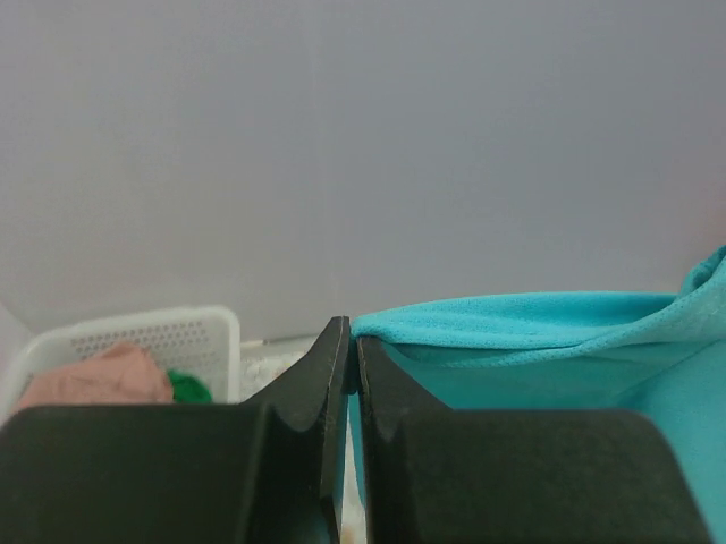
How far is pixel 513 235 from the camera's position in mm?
545

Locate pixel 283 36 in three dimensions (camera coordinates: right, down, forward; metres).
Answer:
(-0.054, -0.182, 0.336)

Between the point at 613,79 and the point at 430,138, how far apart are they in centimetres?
17.2

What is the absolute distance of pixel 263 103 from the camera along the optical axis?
1.227 ft

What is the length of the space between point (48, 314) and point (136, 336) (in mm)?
105

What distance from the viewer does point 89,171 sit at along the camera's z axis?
1.303ft

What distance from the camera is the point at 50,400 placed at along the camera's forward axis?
1.619ft

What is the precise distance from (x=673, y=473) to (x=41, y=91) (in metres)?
0.434

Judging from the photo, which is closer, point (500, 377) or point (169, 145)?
point (500, 377)

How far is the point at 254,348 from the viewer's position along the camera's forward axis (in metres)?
0.636

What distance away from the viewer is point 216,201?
0.445m

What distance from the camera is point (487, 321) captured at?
0.464ft

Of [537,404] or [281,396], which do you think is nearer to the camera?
[281,396]

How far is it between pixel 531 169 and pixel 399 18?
0.718 ft

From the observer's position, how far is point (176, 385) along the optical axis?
533mm

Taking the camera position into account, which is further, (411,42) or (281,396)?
(411,42)

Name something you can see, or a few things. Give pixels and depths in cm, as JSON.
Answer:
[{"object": "teal cloth", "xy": [522, 340], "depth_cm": 13.5}, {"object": "dusty pink t-shirt", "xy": [96, 380], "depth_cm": 50.5}]

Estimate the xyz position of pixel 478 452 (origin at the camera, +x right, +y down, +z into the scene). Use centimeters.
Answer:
(0.9, 1.2, 3.1)
